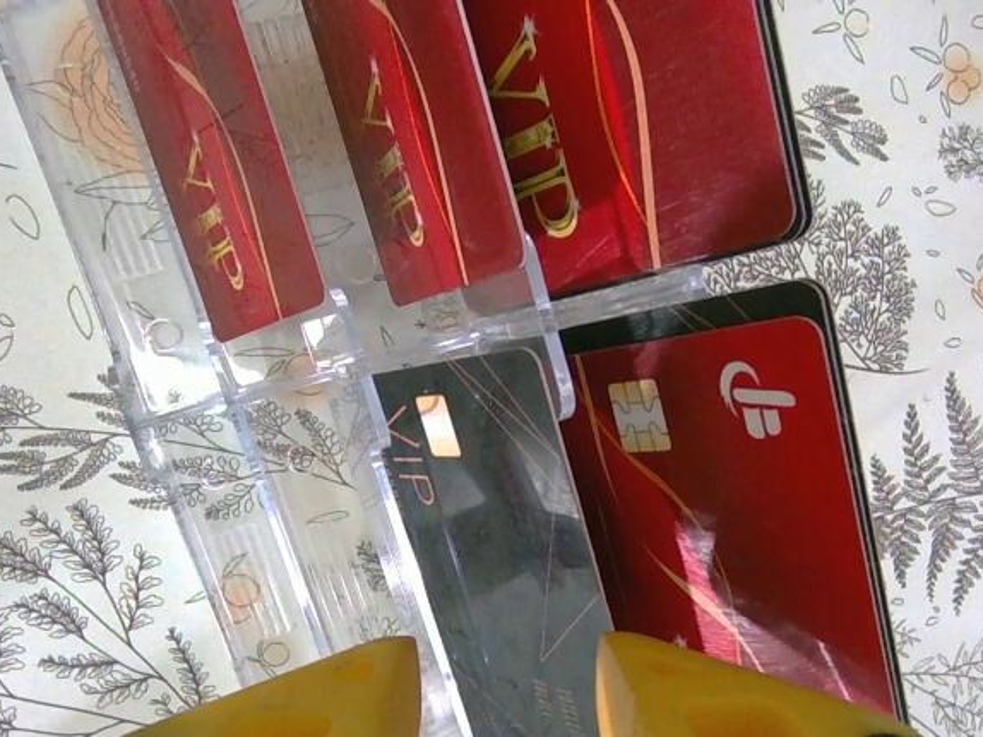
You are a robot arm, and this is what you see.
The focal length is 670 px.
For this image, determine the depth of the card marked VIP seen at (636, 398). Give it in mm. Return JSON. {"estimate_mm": 96}
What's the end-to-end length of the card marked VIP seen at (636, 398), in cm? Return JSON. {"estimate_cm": 1.1}
